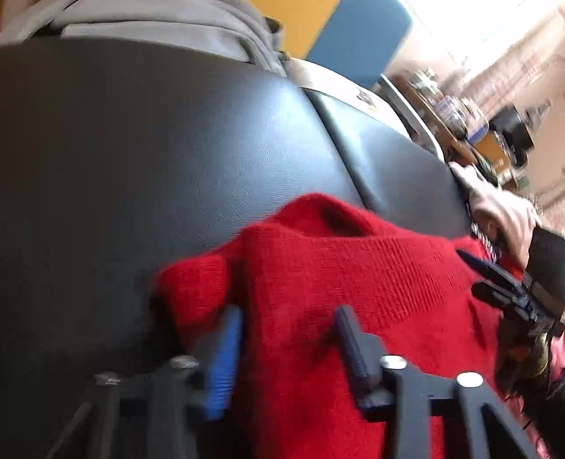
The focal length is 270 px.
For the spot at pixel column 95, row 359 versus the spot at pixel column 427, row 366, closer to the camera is the spot at pixel column 95, row 359.
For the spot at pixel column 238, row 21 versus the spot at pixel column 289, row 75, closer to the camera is the spot at pixel column 238, row 21.
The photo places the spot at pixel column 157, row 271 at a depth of 5.4 in.
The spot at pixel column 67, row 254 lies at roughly 4.4 in from the camera.
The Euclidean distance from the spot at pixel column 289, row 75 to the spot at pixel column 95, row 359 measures 32.3 in.
